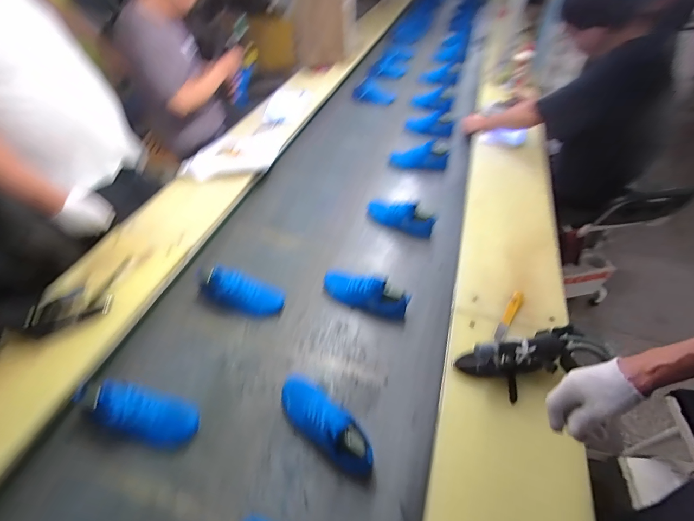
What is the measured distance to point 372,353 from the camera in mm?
827

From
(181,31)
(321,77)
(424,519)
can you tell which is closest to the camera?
(424,519)

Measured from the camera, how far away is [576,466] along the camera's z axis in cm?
63.6

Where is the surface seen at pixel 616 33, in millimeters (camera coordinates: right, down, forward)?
(985, -827, 1244)

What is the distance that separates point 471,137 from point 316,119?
79.0 cm

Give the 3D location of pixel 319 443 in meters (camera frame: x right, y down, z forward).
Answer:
(-0.053, 0.352, 0.655)

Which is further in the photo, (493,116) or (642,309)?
(642,309)

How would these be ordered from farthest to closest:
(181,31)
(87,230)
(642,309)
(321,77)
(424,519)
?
(321,77), (642,309), (181,31), (87,230), (424,519)

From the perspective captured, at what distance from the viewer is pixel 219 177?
4.111 ft

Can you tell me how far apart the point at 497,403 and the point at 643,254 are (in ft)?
5.46

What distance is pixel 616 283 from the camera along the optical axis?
1836 millimetres

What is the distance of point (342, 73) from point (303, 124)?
0.74 m

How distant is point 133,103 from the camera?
158.2 cm

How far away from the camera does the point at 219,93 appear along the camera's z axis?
1.57 meters

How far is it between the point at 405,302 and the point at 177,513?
0.63m

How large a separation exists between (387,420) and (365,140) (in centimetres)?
143.8

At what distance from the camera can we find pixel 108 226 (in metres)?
1.04

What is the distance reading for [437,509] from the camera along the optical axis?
24.77 inches

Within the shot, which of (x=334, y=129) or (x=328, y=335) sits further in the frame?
(x=334, y=129)

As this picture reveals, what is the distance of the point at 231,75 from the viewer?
1538 mm

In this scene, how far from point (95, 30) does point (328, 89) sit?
4.508ft

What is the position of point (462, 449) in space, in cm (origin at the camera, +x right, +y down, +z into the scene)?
(23.0, 37.8, 68.1)

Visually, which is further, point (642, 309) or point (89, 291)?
point (642, 309)
